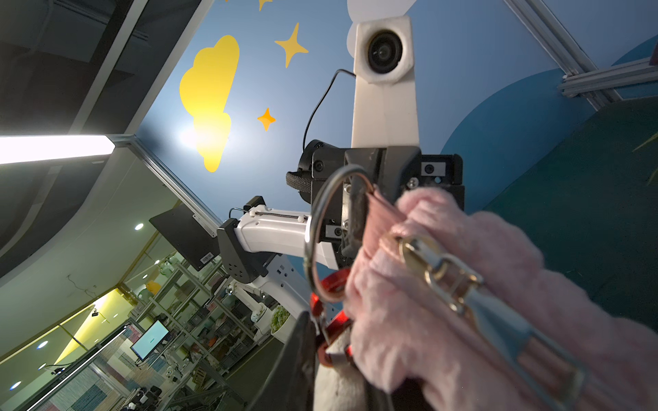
Work out how far pixel (551, 107) is from the camera's viewpoint. I need it in cm. Roughly is fine.
59 cm

Work out how far pixel (363, 154) is from the camera's viewpoint. I need it in cm. Roughly is fine.
15 cm

Work out how far pixel (549, 166) is from the camera's viewpoint. I need it in cm. Roughly is fine.
56 cm

Work out how far pixel (327, 43) is from the camera's viewpoint. I need it in cm. Roughly is fine.
66 cm

Work out how far pixel (94, 73) is from the camera's viewpoint. I need it in cm. Roughly is fine.
185 cm

Work out how far pixel (207, 228) is from the camera's viewpoint. I need it in cm. Roughly is fine.
87 cm

What is the depth value of pixel (440, 15), in cm? Roughly is fine.
60 cm

